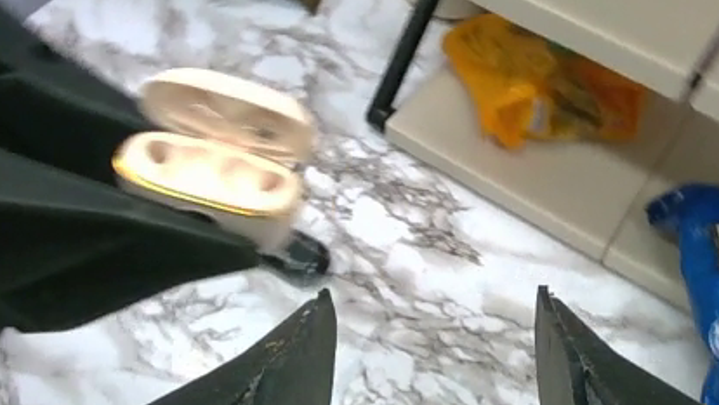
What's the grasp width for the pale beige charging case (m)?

Something like 0.051 m.

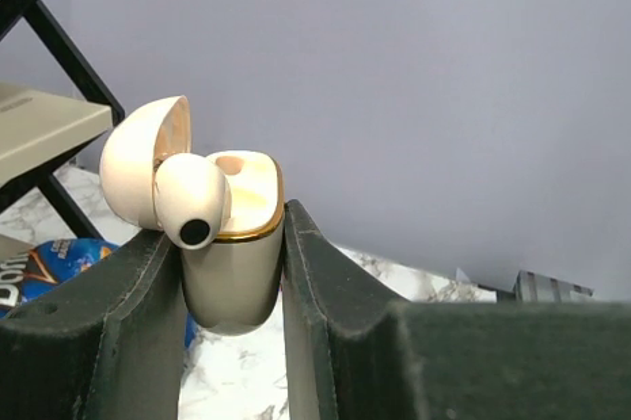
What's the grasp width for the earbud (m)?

Something like 0.014 m.

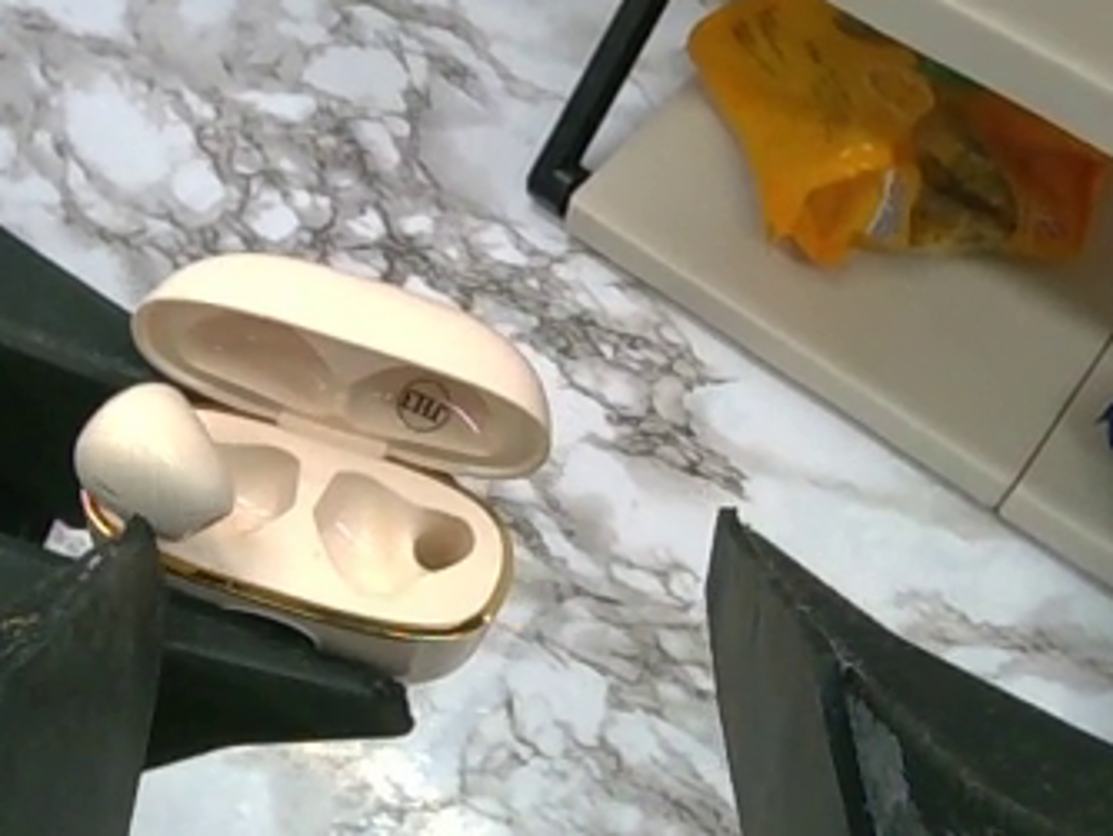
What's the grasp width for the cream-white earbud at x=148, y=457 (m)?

Something like 0.015 m.

